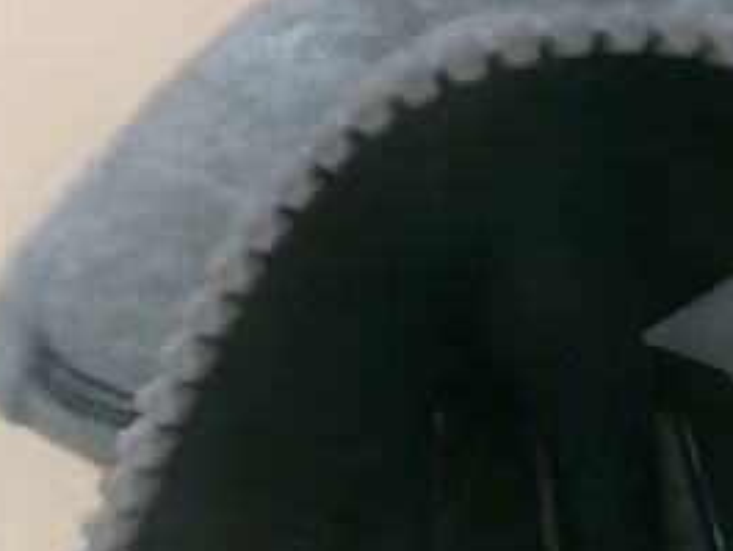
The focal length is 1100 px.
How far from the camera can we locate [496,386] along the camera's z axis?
0.07 m

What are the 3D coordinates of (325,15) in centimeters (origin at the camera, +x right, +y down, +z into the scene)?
(-0.3, -2.1, 9.0)

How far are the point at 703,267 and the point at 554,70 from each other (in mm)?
27

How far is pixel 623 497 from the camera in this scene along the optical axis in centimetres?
7.0

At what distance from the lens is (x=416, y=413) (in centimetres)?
7.7

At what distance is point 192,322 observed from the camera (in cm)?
6.7

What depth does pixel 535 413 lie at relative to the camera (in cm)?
7.2

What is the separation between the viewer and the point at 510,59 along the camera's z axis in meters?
0.06

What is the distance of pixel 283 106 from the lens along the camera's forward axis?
8.7 cm

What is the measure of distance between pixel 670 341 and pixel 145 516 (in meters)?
0.04

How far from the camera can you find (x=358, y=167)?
0.06 m

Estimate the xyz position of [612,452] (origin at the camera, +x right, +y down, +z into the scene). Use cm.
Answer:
(1.6, 1.2, 7.1)

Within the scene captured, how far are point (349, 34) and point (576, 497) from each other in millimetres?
42

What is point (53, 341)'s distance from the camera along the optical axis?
84mm

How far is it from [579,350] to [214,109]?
3.6 cm

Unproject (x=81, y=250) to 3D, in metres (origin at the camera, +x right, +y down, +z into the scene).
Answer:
(-0.022, -0.002, 0.086)
